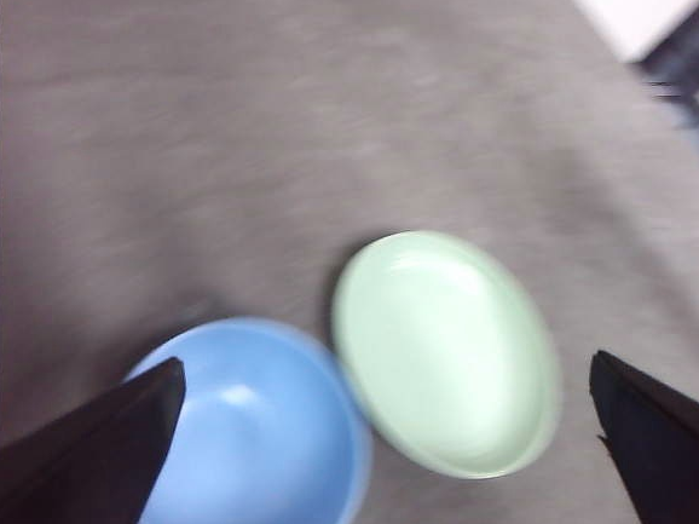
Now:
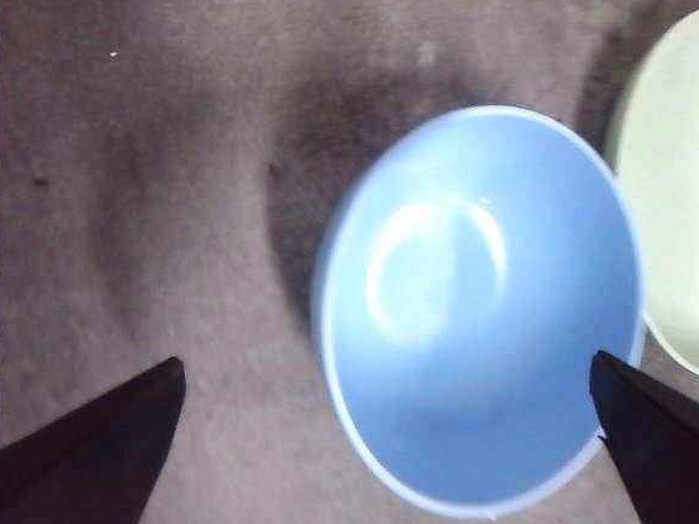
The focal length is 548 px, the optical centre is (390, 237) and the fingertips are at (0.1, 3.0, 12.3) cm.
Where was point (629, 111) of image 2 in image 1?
[343, 318]
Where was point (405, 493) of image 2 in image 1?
out of view
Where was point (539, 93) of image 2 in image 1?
[282, 317]
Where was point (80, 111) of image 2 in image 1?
out of view
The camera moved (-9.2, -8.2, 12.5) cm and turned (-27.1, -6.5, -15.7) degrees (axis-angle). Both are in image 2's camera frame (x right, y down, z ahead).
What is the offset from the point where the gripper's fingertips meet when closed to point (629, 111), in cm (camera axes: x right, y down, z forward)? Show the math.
In image 1: (343, 318)
Lens distortion: small
Corrected for the turn = (343, 318) rotated by (27.1, 6.5, 15.7) degrees = (421, 47)
Shift in x = 421 - 629 = -208 px
Pixels from centre = 421 - 390 = 31 px
Depth = (focal length * move right - pixels from centre * move ahead) / shift = (548 * (-9.2) - 31 * 12.5) / (-208) = (-5041.6 - 387.5) / (-208) = -5429.1 / (-208) = 26.1 cm
Right of the camera = (x - centre x) * depth / focal length = (629 - 390) * 26.1 / 548 = 11.4 cm
Down from the camera = (y - centre y) * depth / focal length = (111 - 237) * 26.1 / 548 = -6.0 cm
From the fingertips = (right, down, depth) - fingertips = (11.4, -6.0, 26.1) - (0.1, 3.0, 12.3) = (11.3, -9.0, 13.8) cm
Would closing now pinch that exact spot? no
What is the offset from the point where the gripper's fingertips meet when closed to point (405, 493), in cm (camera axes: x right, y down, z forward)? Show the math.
In image 1: out of view, so can't triangulate
Depth ~ 16.7 cm
Right of the camera = (x - centre x) * depth / focal length = (405 - 390) * 16.7 / 548 = 0.5 cm
Down from the camera = (y - centre y) * depth / focal length = (493 - 237) * 16.7 / 548 = 7.8 cm
From the fingertips = (right, down, depth) - fingertips = (0.5, 7.8, 16.7) - (0.1, 3.0, 12.3) = (0.4, 4.8, 4.4) cm
Would closing now pinch that exact spot? no
